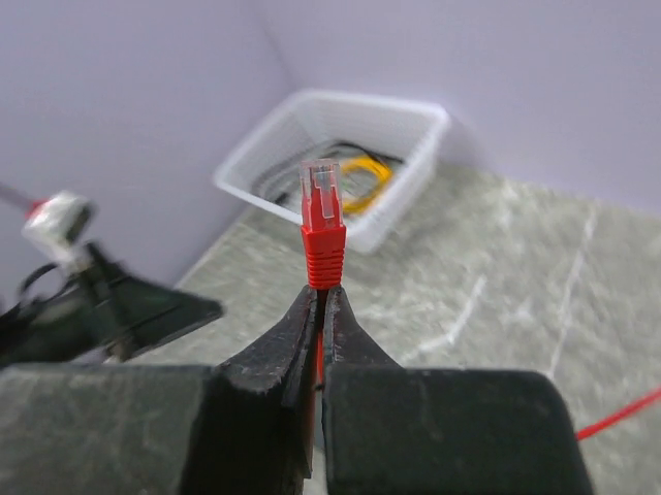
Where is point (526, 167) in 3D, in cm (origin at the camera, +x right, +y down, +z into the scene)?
(26.8, -11.1, 57.6)

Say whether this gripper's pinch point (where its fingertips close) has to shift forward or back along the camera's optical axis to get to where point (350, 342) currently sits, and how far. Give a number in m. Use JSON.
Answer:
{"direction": "back", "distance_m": 0.058}

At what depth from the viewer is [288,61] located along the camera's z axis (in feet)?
2.549

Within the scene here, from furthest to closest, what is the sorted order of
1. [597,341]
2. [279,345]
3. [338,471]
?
1. [597,341]
2. [279,345]
3. [338,471]

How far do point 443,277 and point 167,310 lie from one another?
35.4 centimetres

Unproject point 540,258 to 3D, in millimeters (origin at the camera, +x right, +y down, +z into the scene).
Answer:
(257, 17, 512)

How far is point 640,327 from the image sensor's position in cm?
42.3

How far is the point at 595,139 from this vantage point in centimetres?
47.3

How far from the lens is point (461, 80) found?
21.21 inches

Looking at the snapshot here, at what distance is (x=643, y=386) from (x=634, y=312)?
0.079m

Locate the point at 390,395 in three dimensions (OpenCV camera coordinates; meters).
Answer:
(0.004, 0.012, 0.032)

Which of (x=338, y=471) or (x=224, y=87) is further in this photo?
(x=224, y=87)

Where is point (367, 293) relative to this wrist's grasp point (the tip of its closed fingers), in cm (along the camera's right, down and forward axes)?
(4.6, 5.0, 43.0)

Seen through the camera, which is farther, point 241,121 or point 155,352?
point 241,121

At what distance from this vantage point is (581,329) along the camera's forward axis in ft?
1.455

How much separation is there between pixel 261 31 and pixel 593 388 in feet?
2.492

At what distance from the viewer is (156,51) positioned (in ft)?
2.108

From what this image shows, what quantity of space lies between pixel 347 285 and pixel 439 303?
0.140 metres

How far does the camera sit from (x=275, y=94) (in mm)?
819

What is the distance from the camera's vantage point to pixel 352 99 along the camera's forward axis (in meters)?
0.707

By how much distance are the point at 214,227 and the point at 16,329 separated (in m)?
0.509

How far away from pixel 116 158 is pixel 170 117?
4.49 inches

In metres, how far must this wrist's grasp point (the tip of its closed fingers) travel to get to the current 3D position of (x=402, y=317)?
0.404

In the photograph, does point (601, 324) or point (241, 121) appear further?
point (241, 121)

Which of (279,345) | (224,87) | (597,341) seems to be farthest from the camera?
(224,87)

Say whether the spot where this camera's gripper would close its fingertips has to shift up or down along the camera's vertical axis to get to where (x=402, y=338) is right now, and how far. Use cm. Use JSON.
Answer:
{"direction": "down", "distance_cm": 10.1}

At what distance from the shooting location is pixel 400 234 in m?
0.621
